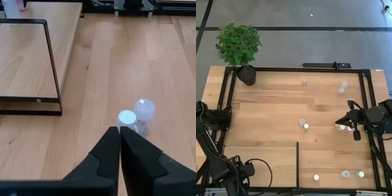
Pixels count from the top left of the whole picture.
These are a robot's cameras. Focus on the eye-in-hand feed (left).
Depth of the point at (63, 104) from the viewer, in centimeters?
40.5 cm
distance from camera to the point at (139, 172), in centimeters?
7.4 cm
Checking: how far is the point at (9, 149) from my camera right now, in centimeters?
33.8 cm
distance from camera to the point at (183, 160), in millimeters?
317 mm
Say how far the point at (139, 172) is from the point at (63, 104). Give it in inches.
13.4 in
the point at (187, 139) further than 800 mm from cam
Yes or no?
No
